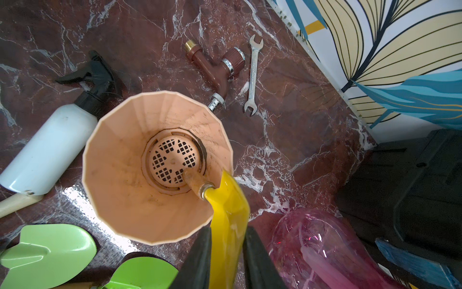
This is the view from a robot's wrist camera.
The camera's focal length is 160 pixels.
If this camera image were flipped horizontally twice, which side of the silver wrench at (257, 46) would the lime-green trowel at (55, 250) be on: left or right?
left
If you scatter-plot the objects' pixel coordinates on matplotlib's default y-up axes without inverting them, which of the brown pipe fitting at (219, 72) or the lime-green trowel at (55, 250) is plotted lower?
the brown pipe fitting
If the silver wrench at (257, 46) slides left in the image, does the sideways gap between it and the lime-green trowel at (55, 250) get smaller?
yes
